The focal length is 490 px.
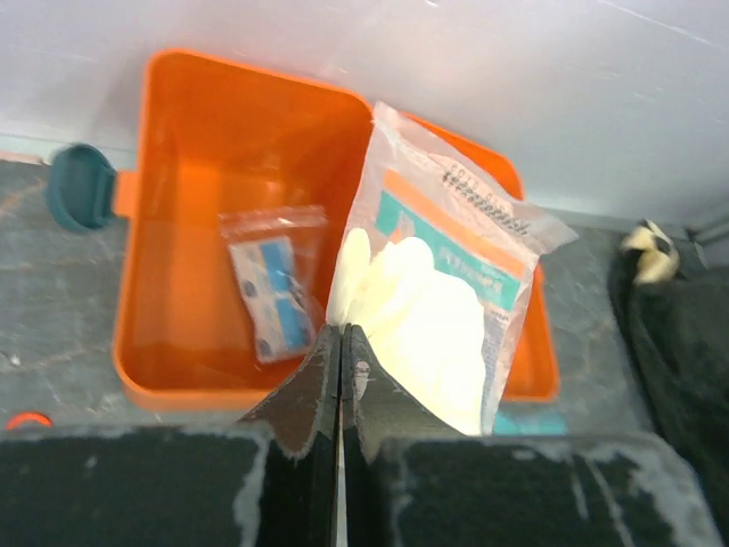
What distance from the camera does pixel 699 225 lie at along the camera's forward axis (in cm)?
72.0

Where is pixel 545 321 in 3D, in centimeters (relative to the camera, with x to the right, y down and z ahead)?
(14.7, 3.9, 40.6)

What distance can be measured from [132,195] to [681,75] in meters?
0.43

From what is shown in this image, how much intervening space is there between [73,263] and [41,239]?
0.03m

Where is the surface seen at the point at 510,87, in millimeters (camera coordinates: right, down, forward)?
(118, -150, 400)

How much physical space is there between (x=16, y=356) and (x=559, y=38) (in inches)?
17.15

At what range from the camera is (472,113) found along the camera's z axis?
42.6 cm

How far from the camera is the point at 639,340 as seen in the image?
1.795 ft

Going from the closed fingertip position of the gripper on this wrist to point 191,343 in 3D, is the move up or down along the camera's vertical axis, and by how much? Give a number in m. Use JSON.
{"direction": "down", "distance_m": 0.034}

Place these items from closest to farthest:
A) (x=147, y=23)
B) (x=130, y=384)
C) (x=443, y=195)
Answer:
(x=443, y=195) → (x=130, y=384) → (x=147, y=23)

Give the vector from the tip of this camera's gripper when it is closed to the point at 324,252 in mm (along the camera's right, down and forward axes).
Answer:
(-27, -37, 265)

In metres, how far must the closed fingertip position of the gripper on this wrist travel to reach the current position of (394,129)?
0.08

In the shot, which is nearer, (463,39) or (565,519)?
(565,519)

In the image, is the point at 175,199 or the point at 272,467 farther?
the point at 175,199

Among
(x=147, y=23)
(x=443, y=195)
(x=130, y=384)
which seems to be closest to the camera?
(x=443, y=195)

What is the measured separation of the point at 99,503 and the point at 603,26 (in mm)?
413

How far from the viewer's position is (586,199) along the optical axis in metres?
0.60

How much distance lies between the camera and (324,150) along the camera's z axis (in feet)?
1.32

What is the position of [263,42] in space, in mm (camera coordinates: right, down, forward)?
(-68, -155, 327)

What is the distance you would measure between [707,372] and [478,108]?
0.34 m

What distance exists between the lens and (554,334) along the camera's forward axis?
0.53 metres

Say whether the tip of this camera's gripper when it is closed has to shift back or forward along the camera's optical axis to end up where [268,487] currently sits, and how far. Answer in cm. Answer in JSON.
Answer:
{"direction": "back", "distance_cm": 11.4}

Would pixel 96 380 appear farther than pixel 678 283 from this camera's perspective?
No

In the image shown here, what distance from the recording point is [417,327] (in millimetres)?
175

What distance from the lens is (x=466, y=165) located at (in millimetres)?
187

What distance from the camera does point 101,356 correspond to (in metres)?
0.34

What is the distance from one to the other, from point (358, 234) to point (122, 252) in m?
0.28
